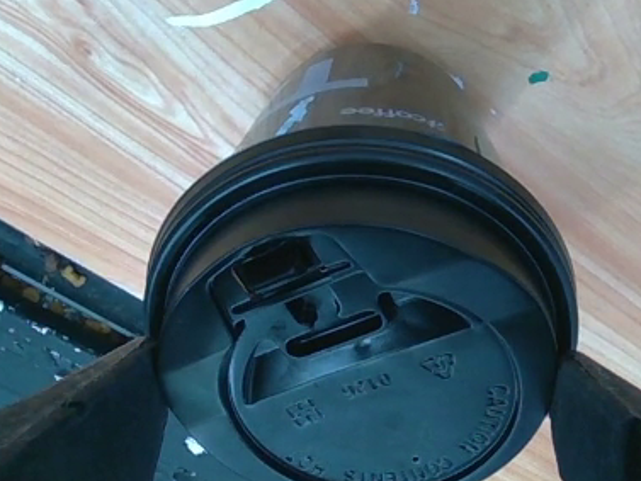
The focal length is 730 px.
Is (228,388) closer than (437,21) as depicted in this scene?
Yes

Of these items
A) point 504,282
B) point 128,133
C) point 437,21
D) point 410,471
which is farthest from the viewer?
point 128,133

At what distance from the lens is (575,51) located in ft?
0.701

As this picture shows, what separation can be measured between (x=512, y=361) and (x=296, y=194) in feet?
0.161

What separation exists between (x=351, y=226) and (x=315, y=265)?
1.0 cm

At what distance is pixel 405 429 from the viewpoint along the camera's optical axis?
141 mm

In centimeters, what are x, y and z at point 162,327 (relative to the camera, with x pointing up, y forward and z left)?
(-1.6, 13.9, 2.9)

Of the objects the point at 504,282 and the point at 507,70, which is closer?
the point at 504,282

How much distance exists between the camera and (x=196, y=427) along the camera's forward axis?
14.4 centimetres

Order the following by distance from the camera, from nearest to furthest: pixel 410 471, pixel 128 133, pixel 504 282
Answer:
1. pixel 504 282
2. pixel 410 471
3. pixel 128 133

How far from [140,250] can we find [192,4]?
91 millimetres

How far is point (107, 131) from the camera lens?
241mm

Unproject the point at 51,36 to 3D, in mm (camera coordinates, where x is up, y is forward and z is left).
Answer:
(60, 225, 79)

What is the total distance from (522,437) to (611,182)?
0.127 meters

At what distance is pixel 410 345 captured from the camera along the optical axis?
0.131 m

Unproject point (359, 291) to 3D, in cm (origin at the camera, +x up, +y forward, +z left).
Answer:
(-0.9, 12.7, -0.7)

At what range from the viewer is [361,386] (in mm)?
136

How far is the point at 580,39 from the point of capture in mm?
211

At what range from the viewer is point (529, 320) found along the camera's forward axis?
125 mm

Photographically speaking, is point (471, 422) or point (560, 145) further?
point (560, 145)

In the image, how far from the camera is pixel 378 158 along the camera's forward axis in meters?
0.126

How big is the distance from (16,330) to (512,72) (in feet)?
0.688

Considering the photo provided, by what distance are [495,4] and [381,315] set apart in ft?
0.394
